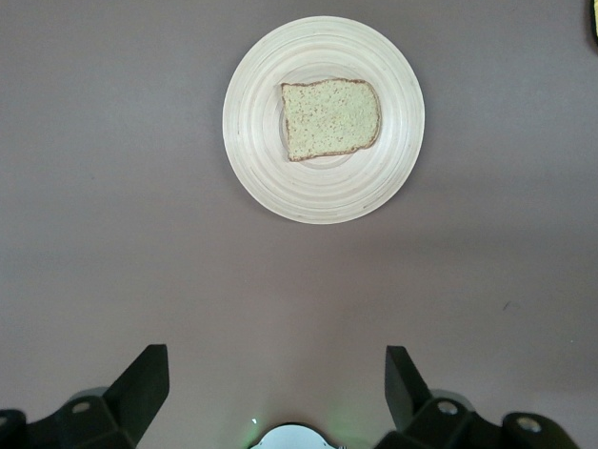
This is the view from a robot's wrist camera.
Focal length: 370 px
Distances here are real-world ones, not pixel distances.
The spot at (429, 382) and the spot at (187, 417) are 47.7 cm apart.
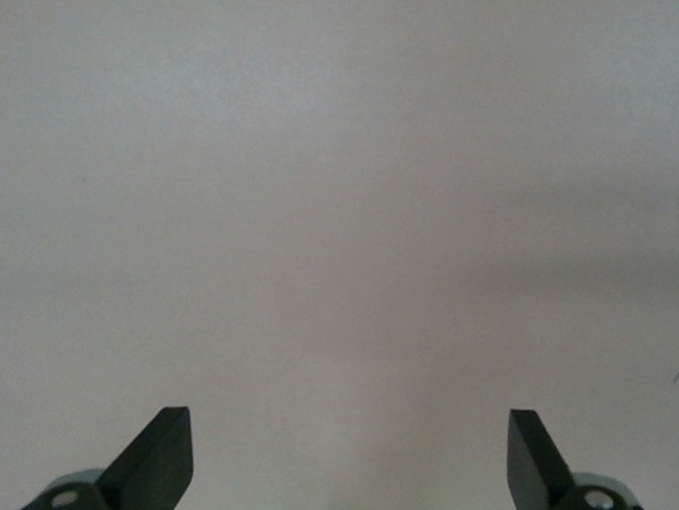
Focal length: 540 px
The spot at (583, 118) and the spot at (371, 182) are 24.5 cm apart.
